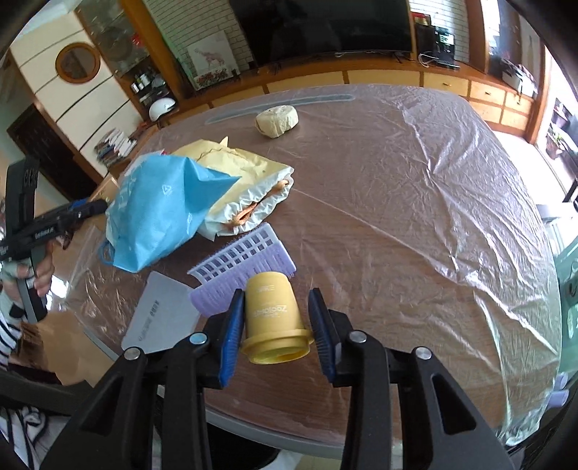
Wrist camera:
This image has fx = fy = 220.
Q: Say which is more distant from the camera: the spot at 273,307 or the spot at 172,280.
A: the spot at 172,280
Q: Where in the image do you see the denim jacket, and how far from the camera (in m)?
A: not in this picture
Q: I'd like the distance from the camera to the blue drawstring bag.
A: 0.115 m
Q: Looking at this photo, what's the depth of the yellow plastic cup?
A: 0.099 m
Q: Compared with the spot at 338,297, is the spot at 205,89 closer to the camera? Answer yes or no.
A: no
